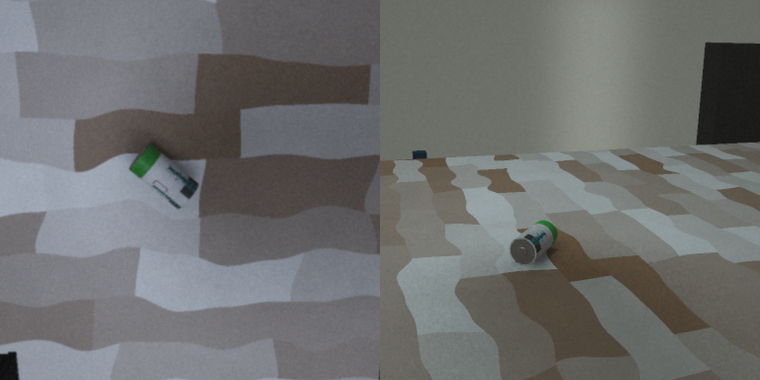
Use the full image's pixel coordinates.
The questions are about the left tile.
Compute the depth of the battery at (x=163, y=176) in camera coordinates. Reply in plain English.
From the lens, the battery at (x=163, y=176) is about 40.9 centimetres away.

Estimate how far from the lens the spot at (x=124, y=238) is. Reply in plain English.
The camera is separated from the spot at (x=124, y=238) by 44.5 centimetres.

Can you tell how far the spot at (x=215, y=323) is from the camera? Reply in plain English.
Measured from the camera, the spot at (x=215, y=323) is 46.9 centimetres away.

